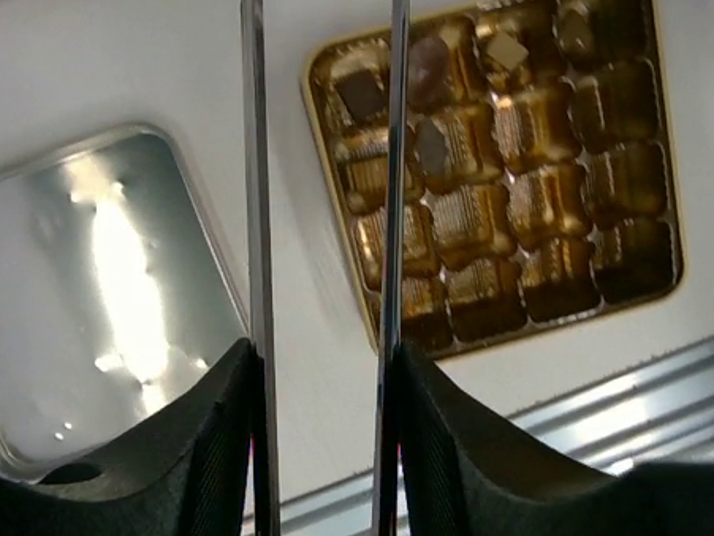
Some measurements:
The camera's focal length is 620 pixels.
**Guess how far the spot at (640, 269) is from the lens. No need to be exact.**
approx. 37 cm

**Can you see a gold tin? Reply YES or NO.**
YES

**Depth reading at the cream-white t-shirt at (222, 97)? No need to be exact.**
I can't answer that: there isn't a cream-white t-shirt in the photo.

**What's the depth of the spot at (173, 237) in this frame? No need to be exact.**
approx. 37 cm

